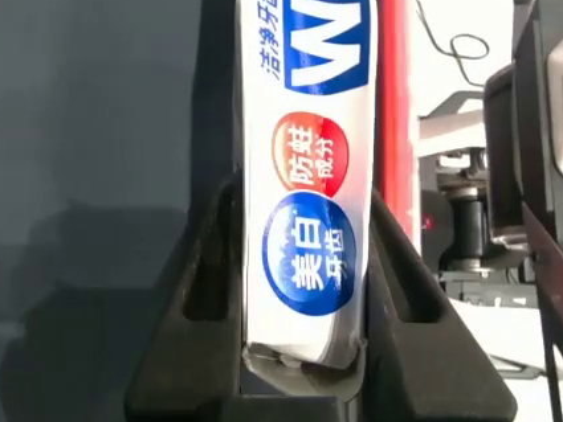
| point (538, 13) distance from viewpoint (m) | 0.347 |
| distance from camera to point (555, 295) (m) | 0.307 |
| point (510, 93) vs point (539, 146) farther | point (510, 93) |
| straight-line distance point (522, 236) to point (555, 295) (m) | 0.073 |
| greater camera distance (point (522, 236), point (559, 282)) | point (522, 236) |
